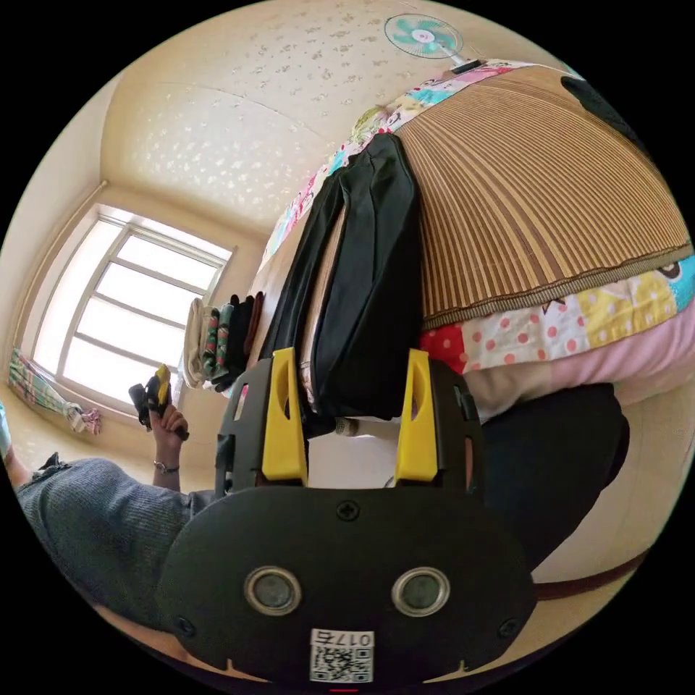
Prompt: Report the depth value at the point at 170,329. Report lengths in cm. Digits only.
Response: 147

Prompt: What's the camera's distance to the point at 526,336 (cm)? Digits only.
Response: 13

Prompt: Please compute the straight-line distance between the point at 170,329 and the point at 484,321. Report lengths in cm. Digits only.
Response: 225

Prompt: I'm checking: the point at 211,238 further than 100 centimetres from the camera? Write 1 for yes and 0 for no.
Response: 1

